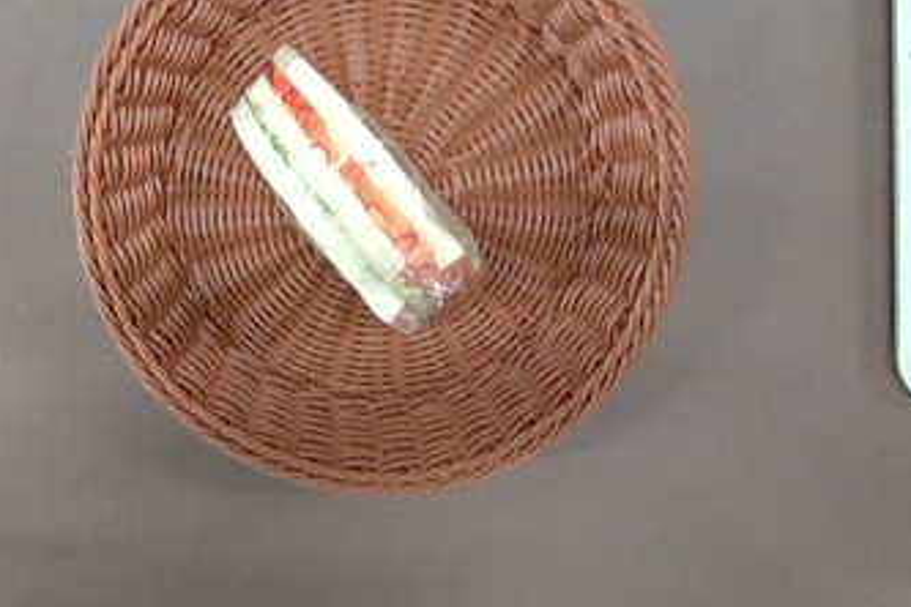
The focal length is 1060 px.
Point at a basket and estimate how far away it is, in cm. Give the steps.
Location: (458, 15)
Edges: (75, 181), (690, 181)
Span in pixels = 690 − 75 = 615 px
Physical span ≈ 28.9 cm
Depth = focal length × physical span ÷ span in pixels = 1060 × 28.9 ÷ 615 = 49.8 cm
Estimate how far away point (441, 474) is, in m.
0.550
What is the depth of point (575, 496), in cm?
61.2
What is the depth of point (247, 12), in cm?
51.1
